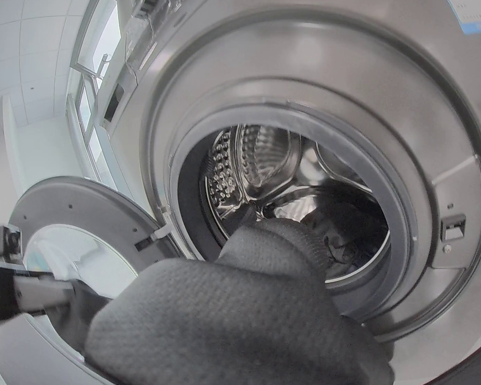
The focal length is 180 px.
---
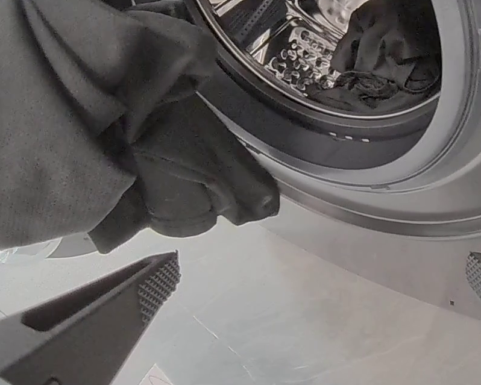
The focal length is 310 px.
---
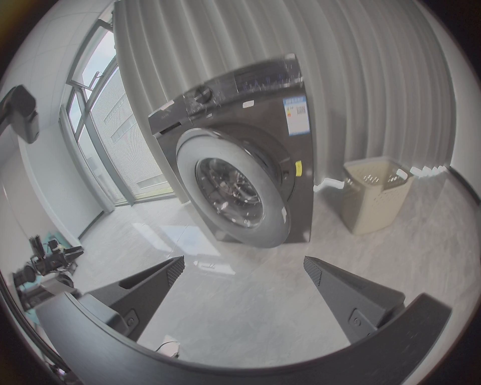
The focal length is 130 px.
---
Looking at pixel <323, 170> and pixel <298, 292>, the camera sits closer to pixel <298, 292>.
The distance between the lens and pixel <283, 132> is 36 cm.
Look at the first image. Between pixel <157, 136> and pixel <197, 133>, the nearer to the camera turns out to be pixel <197, 133>.
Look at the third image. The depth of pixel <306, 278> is 50 cm.
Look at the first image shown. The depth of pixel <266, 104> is 13 cm.
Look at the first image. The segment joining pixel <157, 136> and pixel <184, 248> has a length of 20 cm.
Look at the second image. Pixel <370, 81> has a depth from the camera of 31 cm.
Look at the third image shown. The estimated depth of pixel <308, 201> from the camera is 48 cm.
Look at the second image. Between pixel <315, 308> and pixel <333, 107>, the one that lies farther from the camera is pixel <315, 308>.
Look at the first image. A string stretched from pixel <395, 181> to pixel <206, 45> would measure 19 cm.
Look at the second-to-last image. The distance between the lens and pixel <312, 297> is 55 cm.
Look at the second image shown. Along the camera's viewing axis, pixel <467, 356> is 36 cm out.
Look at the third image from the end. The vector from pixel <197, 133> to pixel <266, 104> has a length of 8 cm.
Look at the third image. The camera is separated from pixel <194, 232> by 100 cm.
